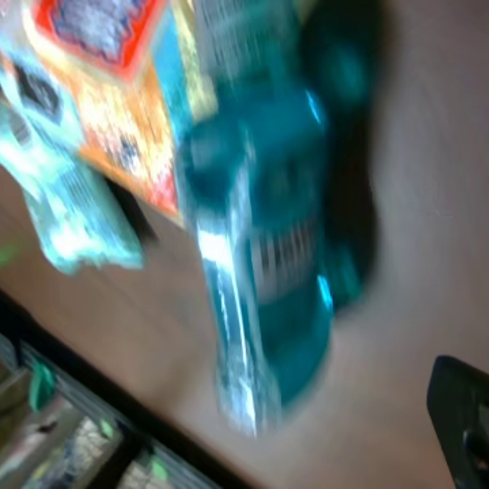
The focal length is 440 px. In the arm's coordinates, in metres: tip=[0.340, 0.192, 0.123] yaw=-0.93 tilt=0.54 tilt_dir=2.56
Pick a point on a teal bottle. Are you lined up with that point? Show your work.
Teal bottle: pixel (265, 258)
Spot straight below the gripper: (322, 206)
Error right in the image ≈ -0.011 m
Error up in the image ≈ -0.012 m
Image right, in the arm's axes = (cos(yaw), sin(yaw)) = (cos(-0.93), sin(-0.93)) = (0.598, -0.802)
Image up, in the arm's axes = (-sin(yaw), cos(yaw)) = (0.802, 0.598)
Move = error right · image right + error up · image up = -0.011 · (0.598, -0.802) + (-0.012) · (0.802, 0.598) = (-0.016, 0.002) m
New position = tip + move = (0.340, 0.192) + (-0.016, 0.002) = (0.324, 0.194) m
Length of the move = √((-0.016)² + 0.002²) = 0.016 m
Lined up (within 0.02 m)? 0.016 < 0.02, so yes
